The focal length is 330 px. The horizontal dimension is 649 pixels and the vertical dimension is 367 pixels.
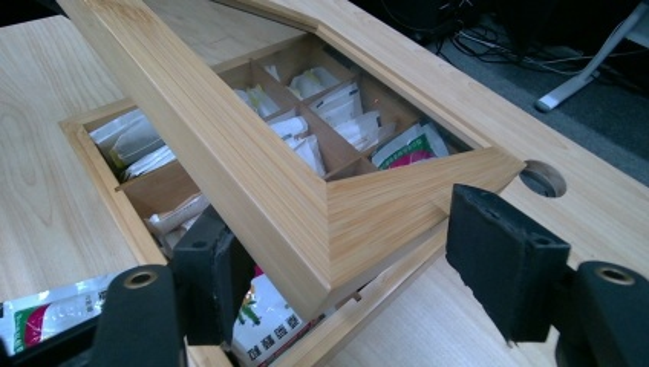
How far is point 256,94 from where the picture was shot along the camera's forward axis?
0.956 ft

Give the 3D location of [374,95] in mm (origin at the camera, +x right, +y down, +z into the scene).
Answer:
(44, -77, 292)

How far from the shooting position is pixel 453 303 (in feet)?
0.834

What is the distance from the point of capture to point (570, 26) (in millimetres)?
1686

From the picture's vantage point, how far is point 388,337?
0.772ft

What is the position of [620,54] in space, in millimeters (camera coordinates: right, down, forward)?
(1440, -627, 1606)

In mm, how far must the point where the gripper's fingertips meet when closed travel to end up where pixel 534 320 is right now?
60

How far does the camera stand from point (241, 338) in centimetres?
17.8

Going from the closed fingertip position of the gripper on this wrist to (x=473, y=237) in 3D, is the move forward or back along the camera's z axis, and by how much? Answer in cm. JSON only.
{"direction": "back", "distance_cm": 2.9}

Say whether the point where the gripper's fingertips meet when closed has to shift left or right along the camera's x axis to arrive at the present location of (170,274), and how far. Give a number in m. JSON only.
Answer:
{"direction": "left", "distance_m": 0.038}

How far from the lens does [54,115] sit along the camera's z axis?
0.329 metres

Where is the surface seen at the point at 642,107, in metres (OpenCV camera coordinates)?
(1.516, -0.361, 1.578)

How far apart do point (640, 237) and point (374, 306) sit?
0.300m

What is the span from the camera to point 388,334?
236 millimetres

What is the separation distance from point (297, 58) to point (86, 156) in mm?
198

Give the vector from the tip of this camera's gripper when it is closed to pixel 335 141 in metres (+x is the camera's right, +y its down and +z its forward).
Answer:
(0.000, -0.038, 0.137)

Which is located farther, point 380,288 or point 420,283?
point 420,283

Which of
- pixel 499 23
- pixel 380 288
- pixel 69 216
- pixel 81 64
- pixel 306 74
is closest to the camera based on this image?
pixel 380 288

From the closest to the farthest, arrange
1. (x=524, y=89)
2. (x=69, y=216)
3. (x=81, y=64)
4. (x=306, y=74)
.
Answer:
(x=69, y=216) → (x=306, y=74) → (x=81, y=64) → (x=524, y=89)

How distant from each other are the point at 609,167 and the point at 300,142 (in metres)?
0.349

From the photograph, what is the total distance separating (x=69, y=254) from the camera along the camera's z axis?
9.79 inches

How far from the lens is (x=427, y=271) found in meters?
0.268

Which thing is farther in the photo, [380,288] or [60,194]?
[60,194]

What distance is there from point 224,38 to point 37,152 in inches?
9.76

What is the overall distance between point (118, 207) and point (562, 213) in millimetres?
371

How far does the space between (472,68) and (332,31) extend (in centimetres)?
155.8

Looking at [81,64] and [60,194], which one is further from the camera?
[81,64]
